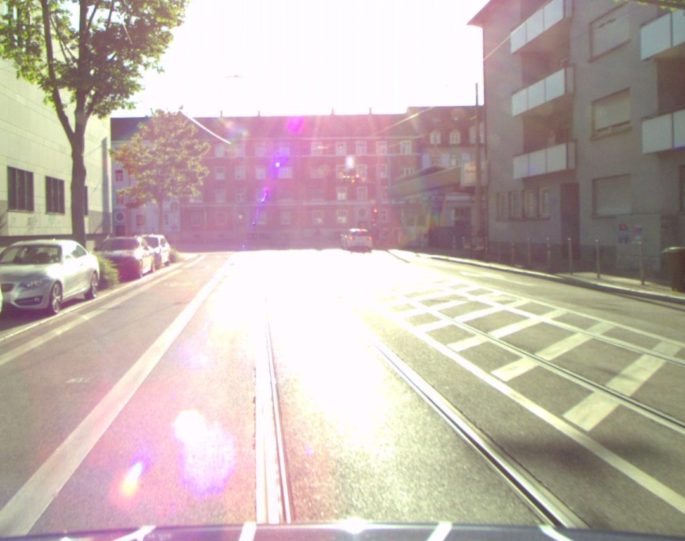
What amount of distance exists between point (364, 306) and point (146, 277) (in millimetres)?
10852

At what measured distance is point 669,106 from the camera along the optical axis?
61.6 feet

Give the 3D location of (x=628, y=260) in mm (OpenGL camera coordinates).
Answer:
(8657, 409, -19792)

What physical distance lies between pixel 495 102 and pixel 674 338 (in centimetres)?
2326

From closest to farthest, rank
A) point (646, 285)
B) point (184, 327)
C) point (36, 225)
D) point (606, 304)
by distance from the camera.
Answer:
1. point (184, 327)
2. point (606, 304)
3. point (646, 285)
4. point (36, 225)

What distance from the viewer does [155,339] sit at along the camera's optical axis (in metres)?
8.78

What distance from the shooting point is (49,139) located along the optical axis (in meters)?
23.5

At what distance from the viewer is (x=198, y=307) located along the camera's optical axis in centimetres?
1230

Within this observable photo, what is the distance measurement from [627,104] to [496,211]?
10805 millimetres

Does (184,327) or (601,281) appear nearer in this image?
(184,327)

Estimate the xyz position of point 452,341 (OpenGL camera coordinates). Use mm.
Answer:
(1458, -997, -8694)

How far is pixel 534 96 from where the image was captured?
2550 centimetres

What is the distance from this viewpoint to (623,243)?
19.9 metres

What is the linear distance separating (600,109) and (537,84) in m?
6.00

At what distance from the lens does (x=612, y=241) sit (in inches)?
843

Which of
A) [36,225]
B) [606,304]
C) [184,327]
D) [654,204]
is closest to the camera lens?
[184,327]

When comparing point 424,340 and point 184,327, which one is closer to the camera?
point 424,340

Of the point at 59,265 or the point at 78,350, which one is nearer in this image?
the point at 78,350

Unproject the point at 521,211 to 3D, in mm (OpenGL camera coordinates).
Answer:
(7877, 2775, -28054)

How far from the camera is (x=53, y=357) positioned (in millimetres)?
7512

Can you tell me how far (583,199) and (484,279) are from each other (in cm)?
674

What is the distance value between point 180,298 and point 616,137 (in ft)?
51.3

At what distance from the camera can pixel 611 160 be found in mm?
21269
